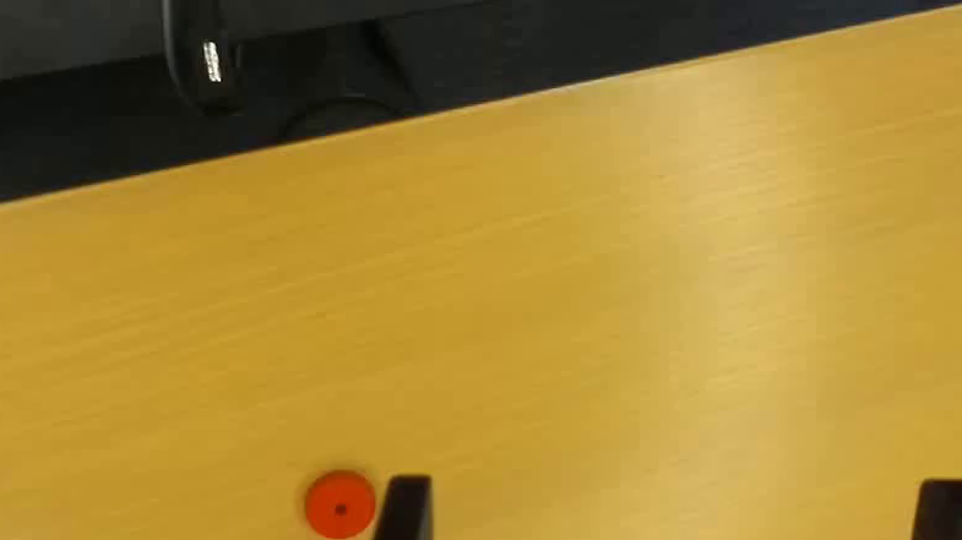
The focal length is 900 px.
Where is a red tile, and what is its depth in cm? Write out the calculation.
Pixel: (341, 505)
Endpoints: (339, 469), (339, 539)
Size in pixels = 539 - 469 = 70 px
True size: about 3.9 cm
Distance from the camera = focal length * true size / size in pixels = 900 * 3.9 / 70 = 50.1 cm
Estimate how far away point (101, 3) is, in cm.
46.4
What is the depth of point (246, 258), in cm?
43.6
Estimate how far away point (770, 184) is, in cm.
49.7
